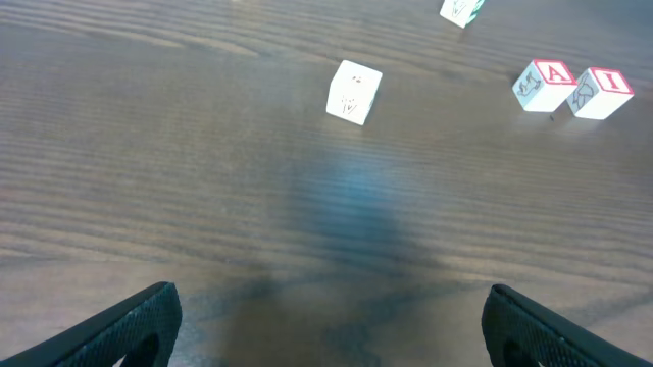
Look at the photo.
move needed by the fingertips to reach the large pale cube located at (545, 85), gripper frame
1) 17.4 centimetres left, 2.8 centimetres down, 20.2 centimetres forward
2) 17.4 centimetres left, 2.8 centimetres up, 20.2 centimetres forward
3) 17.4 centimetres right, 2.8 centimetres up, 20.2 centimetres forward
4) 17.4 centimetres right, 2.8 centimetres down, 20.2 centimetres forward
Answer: 3
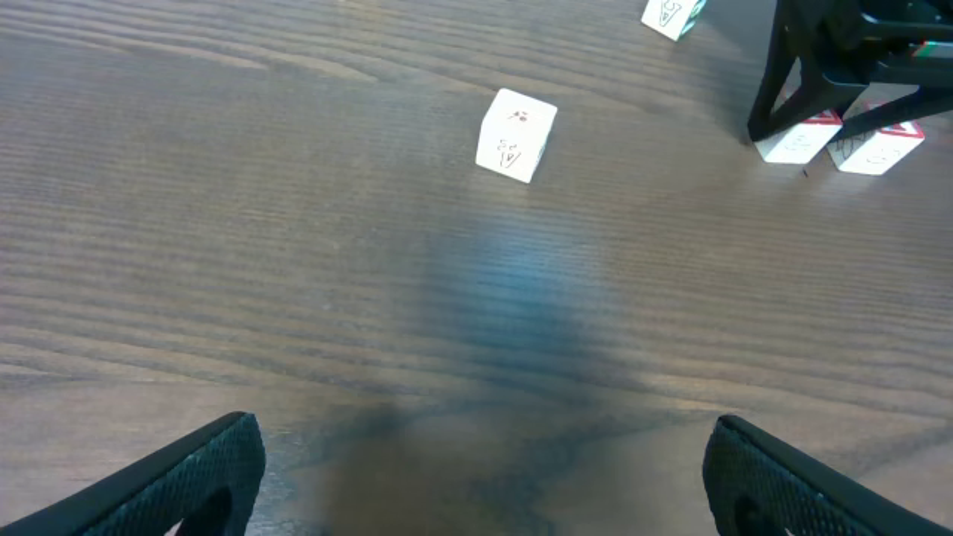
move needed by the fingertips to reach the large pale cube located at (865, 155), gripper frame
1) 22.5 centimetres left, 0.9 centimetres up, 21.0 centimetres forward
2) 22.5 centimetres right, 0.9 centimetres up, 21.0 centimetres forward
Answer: 2
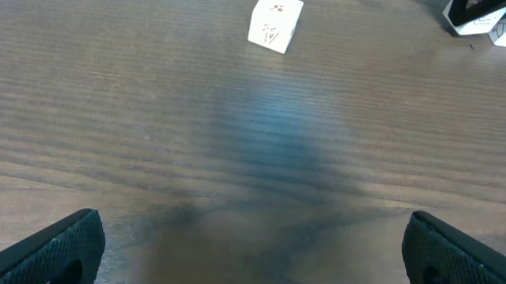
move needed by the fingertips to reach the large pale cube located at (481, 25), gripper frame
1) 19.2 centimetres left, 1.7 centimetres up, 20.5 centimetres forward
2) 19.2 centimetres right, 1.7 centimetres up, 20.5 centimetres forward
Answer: 2
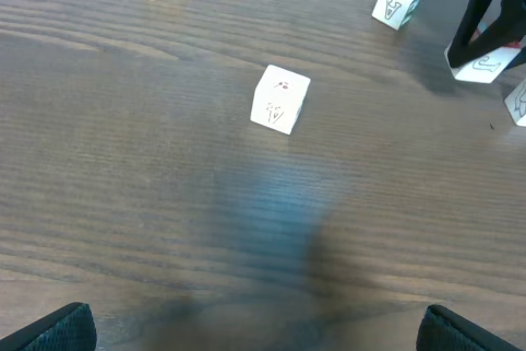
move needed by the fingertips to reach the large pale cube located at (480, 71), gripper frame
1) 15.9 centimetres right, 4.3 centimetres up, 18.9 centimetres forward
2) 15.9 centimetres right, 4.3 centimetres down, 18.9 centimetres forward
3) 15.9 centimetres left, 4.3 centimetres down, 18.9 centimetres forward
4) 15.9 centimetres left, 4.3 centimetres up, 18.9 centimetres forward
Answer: 1
